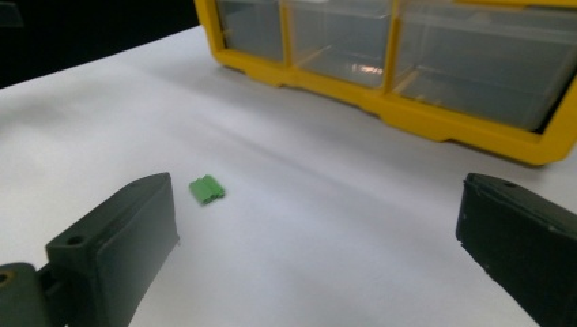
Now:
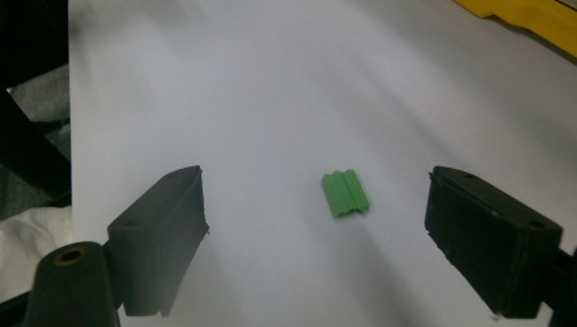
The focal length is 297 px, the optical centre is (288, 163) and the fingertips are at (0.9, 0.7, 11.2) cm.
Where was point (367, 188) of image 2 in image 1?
[220, 181]
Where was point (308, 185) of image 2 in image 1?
[180, 193]
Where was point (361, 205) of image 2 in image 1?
[218, 191]
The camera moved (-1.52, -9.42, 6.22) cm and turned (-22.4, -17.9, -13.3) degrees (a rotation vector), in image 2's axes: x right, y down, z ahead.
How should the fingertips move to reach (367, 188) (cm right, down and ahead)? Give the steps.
Match in image 1: (220, 181)
Lens distortion: small
Corrected for the turn = (220, 181) rotated by (22.4, 17.9, 13.3) degrees = (325, 56)
Shift in y = 56 - 188 = -132 px
Pixels from centre = 56 - 163 = -107 px
Depth = (focal length · move down - pixels from centre · move ahead) / shift = (297 · (-9.42) - (-107) · 6.22) / (-132) = (-2797.74 - (-665.54)) / (-132) = -2132.2 / (-132) = 16.2 cm
Right of the camera = (x - centre x) · depth / focal length = (367 - 288) · 16.2 / 297 = 4.3 cm
Down from the camera = (y - centre y) · depth / focal length = (188 - 163) · 16.2 / 297 = 1.4 cm
From the fingertips = (right, down, depth) - fingertips = (4.3, 1.4, 16.2) - (0.9, 0.7, 11.2) = (3.4, 0.7, 5.0) cm
Would the fingertips close on that exact spot? no
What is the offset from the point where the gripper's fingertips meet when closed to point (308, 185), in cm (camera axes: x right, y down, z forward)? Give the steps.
Match in image 1: (180, 193)
Lens distortion: small
Corrected for the turn = (180, 193) rotated by (22.4, 17.9, 13.3) degrees = (284, 61)
Shift in y = 61 - 185 = -124 px
Pixels from centre = 61 - 163 = -102 px
Depth = (focal length · move down - pixels from centre · move ahead) / shift = (297 · (-9.42) - (-102) · 6.22) / (-124) = (-2797.74 - (-634.44)) / (-124) = -2163.3 / (-124) = 17.4 cm
Right of the camera = (x - centre x) · depth / focal length = (308 - 288) · 17.4 / 297 = 1.2 cm
Down from the camera = (y - centre y) · depth / focal length = (185 - 163) · 17.4 / 297 = 1.3 cm
From the fingertips = (right, down, depth) - fingertips = (1.2, 1.3, 17.4) - (0.9, 0.7, 11.2) = (0.3, 0.6, 6.2) cm
Would the fingertips close on that exact spot? no
